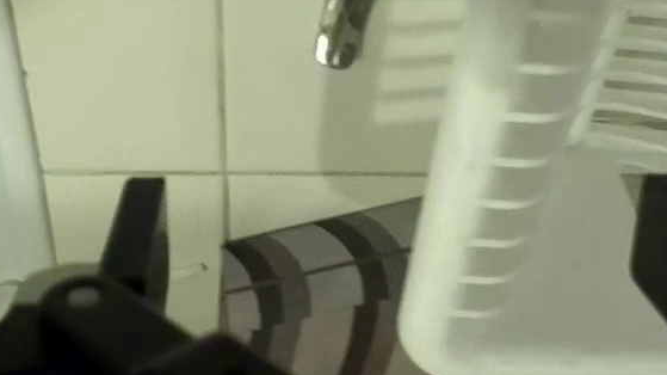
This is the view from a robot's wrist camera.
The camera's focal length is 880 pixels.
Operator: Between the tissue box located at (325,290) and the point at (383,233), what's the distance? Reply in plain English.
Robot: Close to 3.8 centimetres.
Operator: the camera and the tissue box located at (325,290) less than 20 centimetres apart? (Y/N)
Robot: N
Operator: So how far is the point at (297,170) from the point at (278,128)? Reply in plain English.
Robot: Somewhere around 2.5 centimetres.
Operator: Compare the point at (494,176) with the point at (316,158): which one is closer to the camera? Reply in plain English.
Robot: The point at (494,176) is closest.
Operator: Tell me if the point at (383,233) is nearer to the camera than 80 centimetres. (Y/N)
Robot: Y
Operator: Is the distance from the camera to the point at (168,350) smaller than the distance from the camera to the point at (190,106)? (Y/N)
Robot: Y
